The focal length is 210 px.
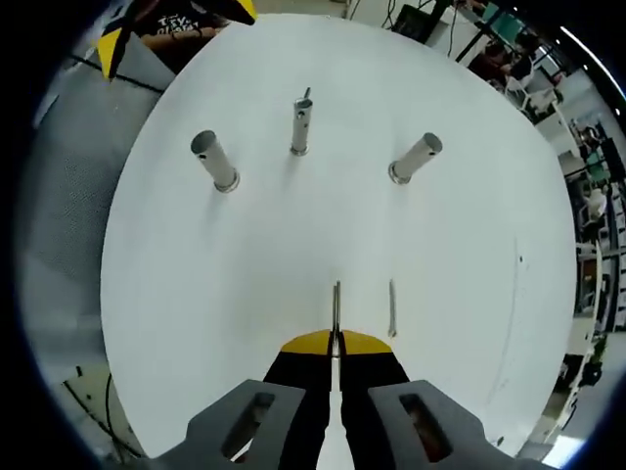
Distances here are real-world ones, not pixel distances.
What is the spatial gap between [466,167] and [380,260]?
18.6cm

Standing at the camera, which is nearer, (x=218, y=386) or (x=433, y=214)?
(x=218, y=386)

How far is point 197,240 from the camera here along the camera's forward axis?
0.524ft

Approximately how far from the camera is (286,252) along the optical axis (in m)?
0.171

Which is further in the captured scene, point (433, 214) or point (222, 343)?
point (433, 214)

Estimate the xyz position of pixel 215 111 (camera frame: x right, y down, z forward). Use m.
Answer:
(-0.128, -0.148, 0.181)

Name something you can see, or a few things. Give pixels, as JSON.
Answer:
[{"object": "cotter pin", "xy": [335, 306]}]

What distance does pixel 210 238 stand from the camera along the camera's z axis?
162 millimetres

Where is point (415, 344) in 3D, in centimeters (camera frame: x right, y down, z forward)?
(8.9, 10.5, 17.5)

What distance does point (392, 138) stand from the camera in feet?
0.680

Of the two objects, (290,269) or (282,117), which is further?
(282,117)

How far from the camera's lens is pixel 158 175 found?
6.33 inches

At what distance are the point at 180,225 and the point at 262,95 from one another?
0.560ft

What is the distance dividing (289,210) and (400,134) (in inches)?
6.19

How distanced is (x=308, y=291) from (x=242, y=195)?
0.336ft

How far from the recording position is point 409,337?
0.175 m

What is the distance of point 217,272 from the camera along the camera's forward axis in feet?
0.521

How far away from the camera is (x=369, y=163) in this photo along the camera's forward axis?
19.6cm
